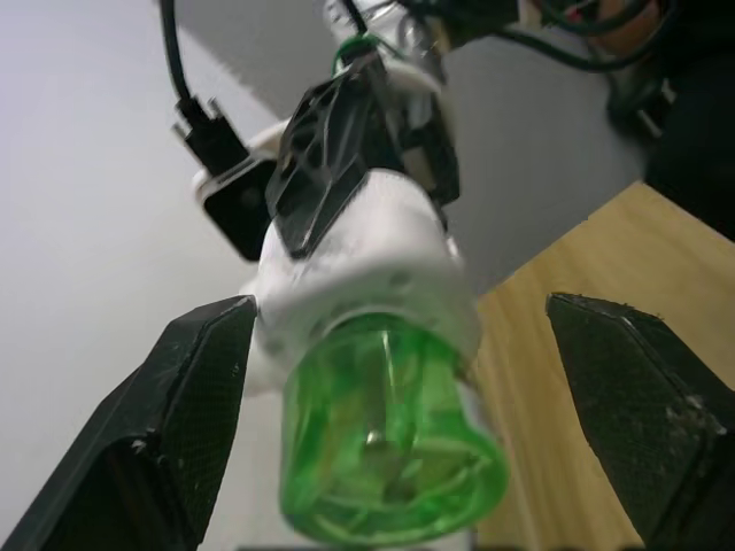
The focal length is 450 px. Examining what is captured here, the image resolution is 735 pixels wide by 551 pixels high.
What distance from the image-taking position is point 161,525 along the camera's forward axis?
0.207 feet

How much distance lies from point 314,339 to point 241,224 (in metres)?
0.104

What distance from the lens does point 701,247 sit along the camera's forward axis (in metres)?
0.401

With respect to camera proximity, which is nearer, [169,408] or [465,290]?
[169,408]

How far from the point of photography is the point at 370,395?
0.291ft

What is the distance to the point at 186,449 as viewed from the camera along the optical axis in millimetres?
67

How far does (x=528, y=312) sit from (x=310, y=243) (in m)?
0.486

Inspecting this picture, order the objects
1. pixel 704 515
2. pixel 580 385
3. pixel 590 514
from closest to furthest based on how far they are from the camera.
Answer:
pixel 704 515, pixel 580 385, pixel 590 514

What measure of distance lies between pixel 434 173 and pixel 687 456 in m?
0.131

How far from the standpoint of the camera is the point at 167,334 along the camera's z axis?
7.7 cm

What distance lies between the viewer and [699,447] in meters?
0.060

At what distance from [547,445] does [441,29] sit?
0.342 meters

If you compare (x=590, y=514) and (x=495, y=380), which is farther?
(x=495, y=380)

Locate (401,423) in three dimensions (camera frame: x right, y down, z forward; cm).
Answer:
(0.7, 2.8, 8.4)

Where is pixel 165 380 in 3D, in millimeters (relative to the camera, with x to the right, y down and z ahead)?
(-29, 16, 67)

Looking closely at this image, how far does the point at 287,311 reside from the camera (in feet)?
0.324

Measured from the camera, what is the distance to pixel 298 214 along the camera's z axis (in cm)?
10.6

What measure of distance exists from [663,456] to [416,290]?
51 mm

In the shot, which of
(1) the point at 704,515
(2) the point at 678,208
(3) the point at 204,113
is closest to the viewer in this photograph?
(1) the point at 704,515

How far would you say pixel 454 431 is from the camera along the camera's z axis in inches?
3.37

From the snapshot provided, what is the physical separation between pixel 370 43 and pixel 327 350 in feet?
0.527

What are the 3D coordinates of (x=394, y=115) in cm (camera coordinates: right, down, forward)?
(1.0, -5.3, 15.3)
